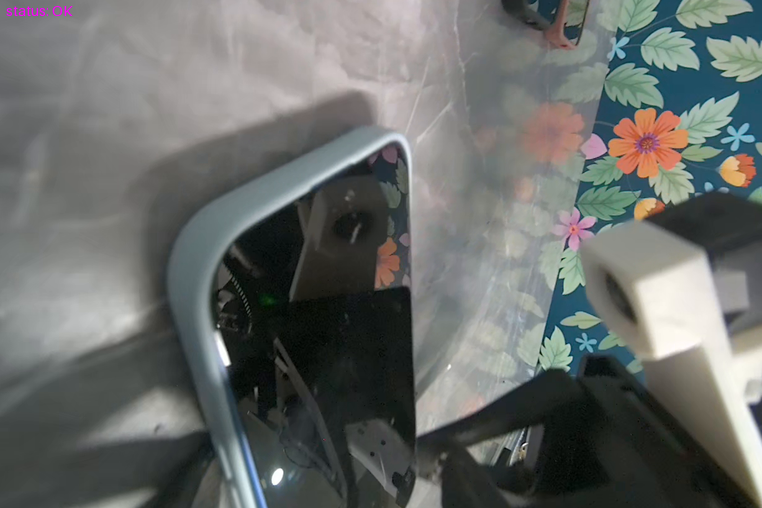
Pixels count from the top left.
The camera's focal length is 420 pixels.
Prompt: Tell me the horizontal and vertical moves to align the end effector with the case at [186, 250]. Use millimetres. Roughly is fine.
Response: left 25 mm, up 52 mm

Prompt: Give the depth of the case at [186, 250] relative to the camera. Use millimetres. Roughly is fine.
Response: 74 mm

